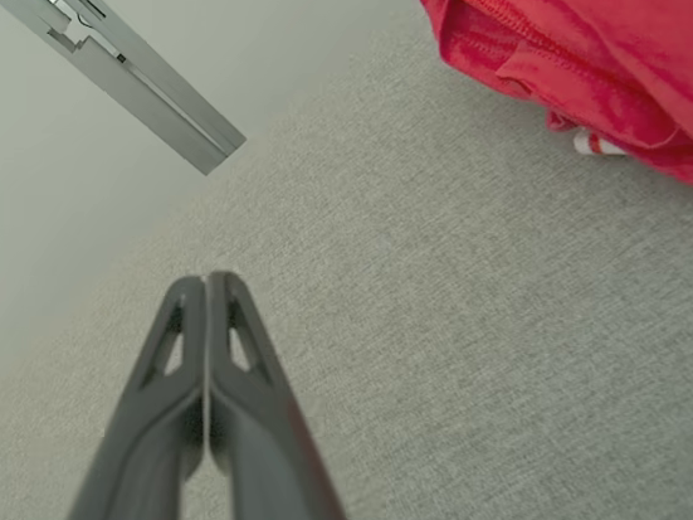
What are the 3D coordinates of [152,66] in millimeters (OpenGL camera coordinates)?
(-221, 227, -693)

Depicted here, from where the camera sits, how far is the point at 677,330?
19.9 centimetres

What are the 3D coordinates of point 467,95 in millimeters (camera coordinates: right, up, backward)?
(55, 77, -313)

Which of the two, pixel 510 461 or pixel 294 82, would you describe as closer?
pixel 510 461

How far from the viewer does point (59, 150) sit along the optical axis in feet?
2.378

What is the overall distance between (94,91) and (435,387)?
613 millimetres

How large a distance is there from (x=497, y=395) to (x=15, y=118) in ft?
2.229

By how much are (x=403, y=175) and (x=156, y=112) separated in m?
0.512

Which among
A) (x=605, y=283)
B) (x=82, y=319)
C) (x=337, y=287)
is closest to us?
(x=605, y=283)

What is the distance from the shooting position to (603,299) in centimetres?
21.5

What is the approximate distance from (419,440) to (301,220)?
14.6 cm

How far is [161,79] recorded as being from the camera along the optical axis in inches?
27.76

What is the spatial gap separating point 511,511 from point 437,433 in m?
0.033

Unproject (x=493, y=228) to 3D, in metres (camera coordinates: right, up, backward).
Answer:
(0.053, 0.012, -0.255)

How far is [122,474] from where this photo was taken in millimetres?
64

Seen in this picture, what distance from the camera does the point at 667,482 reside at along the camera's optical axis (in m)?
0.181

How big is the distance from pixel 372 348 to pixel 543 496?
82 millimetres

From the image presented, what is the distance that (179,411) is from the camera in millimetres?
75

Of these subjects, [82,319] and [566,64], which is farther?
[82,319]

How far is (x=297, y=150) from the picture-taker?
0.388 metres

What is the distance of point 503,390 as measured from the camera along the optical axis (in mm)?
216

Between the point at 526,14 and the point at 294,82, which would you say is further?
the point at 294,82

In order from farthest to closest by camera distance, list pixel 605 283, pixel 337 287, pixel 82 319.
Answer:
pixel 82 319 > pixel 337 287 > pixel 605 283
